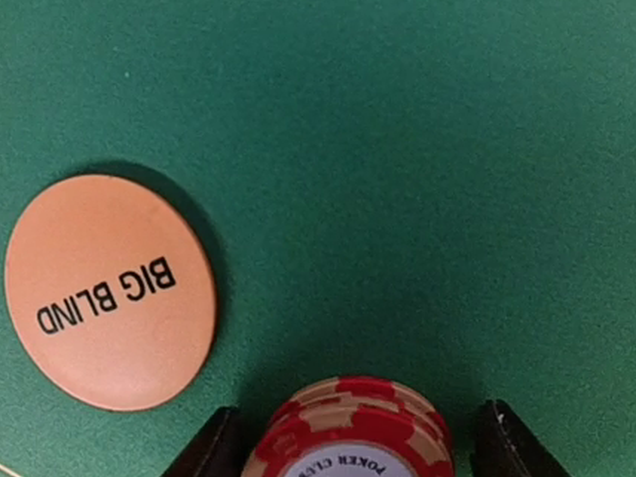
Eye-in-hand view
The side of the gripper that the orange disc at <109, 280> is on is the left.
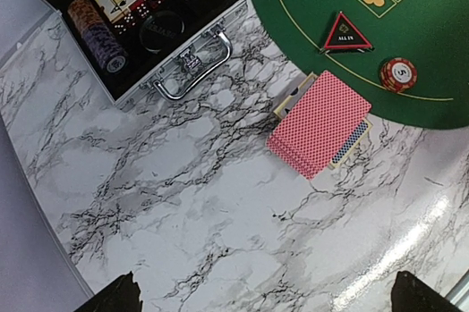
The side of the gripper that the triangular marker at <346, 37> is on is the right.
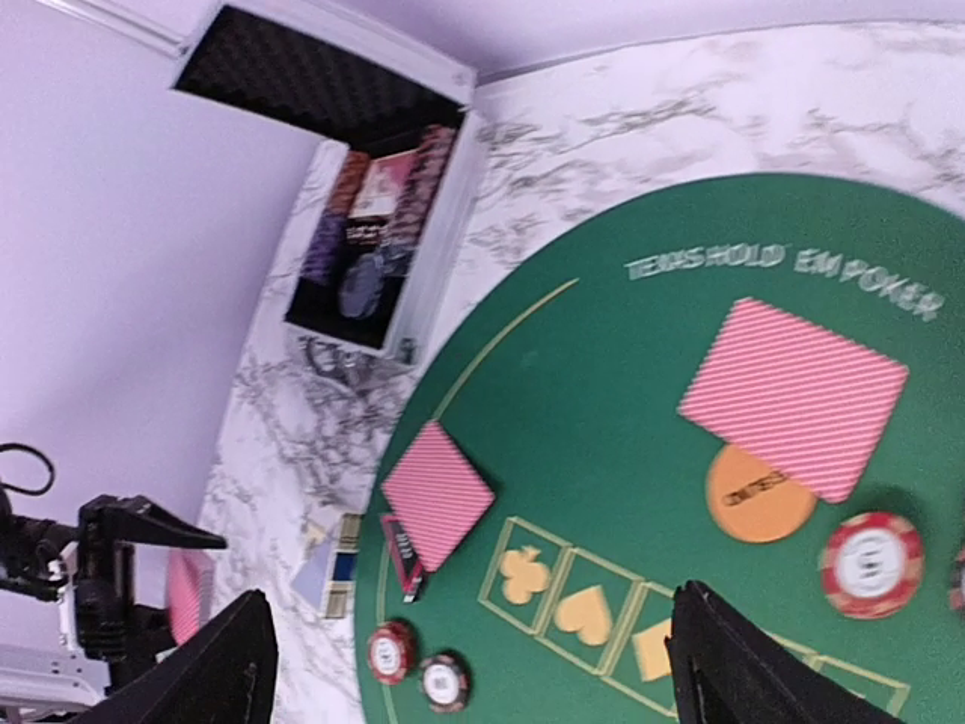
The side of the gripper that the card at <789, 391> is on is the right.
